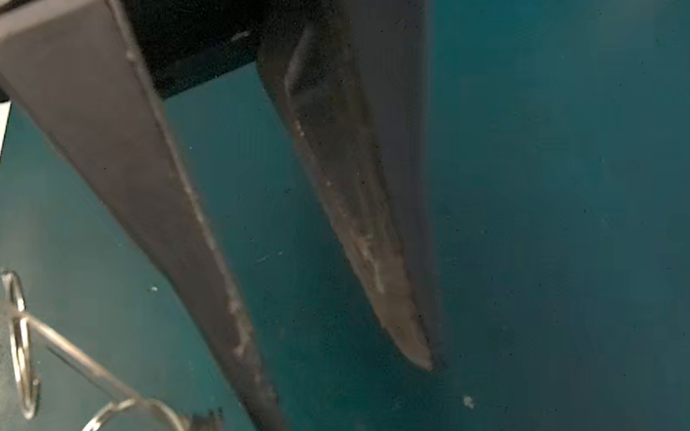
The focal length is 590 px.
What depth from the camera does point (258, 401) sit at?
0.10 m

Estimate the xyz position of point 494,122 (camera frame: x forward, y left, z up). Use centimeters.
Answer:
(42.4, -9.4, 6.0)

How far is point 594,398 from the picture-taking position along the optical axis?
1.134ft

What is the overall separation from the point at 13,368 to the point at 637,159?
15.94 inches

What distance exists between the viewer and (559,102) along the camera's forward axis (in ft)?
1.47

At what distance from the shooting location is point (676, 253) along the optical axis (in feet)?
1.34

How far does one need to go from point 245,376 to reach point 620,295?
1.085ft

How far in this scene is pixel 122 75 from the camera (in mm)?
84

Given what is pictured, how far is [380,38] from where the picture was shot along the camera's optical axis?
9.9 centimetres

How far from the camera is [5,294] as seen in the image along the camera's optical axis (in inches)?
11.02

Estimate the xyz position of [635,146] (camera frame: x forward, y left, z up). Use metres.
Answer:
(0.445, -0.186, 0.045)

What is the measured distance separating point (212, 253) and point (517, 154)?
35.0cm

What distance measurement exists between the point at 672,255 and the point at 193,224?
381 mm

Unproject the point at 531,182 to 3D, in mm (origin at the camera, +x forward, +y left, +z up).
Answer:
(407, -112, 21)

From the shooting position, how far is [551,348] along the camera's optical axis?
1.158 feet

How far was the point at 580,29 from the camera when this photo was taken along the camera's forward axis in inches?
19.39

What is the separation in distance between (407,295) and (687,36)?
496mm
